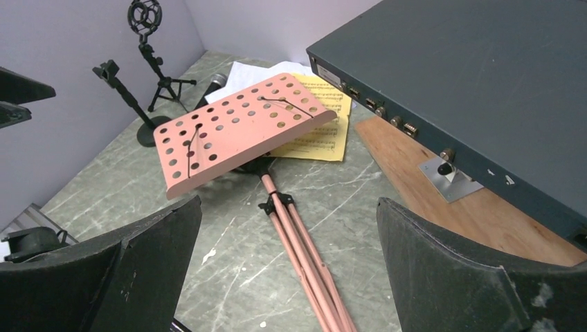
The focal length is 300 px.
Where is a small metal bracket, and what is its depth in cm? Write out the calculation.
Position in the image: (455, 185)
Edges: (420, 164), (466, 194)
Apparent size = sqrt((466 - 420)^2 + (194 - 164)^2) = 55 px
Physical size: about 10.2 cm
Distance = focal length * physical size / apparent size = 300 * 10.2 / 55 = 55.6 cm
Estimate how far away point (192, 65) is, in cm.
105.9
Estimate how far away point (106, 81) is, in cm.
68.1
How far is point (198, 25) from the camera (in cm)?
101.2
